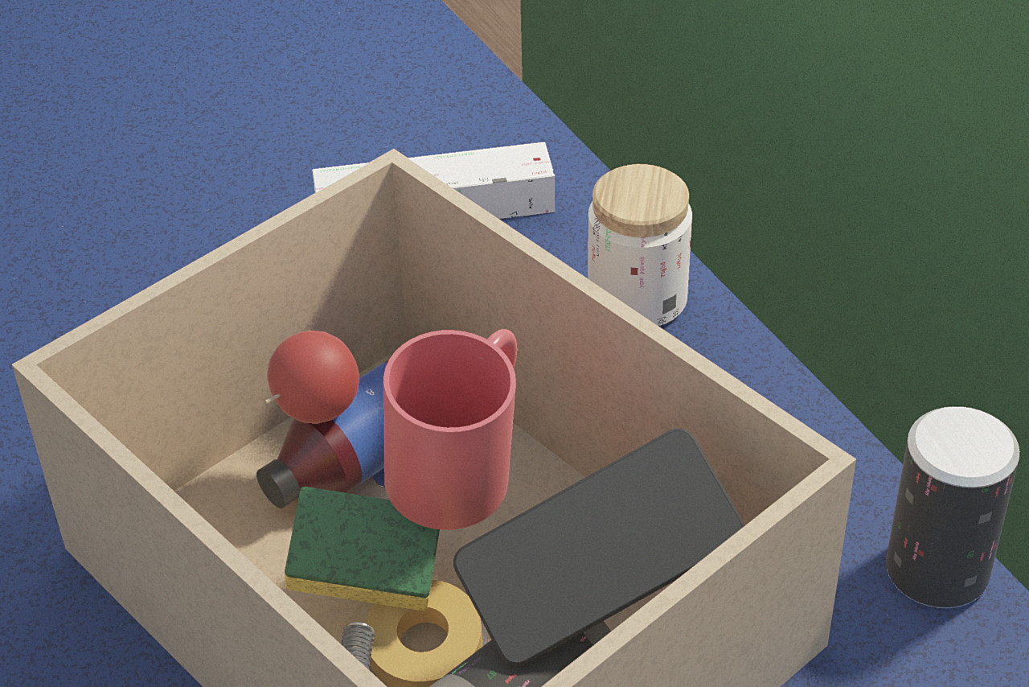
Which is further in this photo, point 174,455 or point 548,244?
point 548,244

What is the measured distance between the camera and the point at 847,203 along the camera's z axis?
1.817m

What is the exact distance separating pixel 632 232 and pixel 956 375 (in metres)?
0.581

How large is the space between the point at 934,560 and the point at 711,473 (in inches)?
6.87

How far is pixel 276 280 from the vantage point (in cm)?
121.7

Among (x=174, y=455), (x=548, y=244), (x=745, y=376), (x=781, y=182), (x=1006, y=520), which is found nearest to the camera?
(x=174, y=455)

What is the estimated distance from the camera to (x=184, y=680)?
1142 mm

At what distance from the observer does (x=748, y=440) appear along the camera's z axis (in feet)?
3.560

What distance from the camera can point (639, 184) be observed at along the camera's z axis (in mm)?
1321

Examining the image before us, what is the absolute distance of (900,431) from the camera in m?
1.884

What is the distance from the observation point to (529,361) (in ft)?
4.046

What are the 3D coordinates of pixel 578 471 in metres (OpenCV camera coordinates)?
(0.044, 0.087, 1.257)

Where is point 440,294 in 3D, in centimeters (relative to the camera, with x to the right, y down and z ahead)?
(-5.2, -3.4, 128.0)

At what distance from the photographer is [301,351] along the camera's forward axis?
117.7cm

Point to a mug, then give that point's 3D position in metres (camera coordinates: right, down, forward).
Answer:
(449, 396), at (-0.040, 0.033, 1.143)

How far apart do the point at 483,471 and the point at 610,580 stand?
101 millimetres

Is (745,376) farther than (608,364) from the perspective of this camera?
Yes

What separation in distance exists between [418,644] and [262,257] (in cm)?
26.8
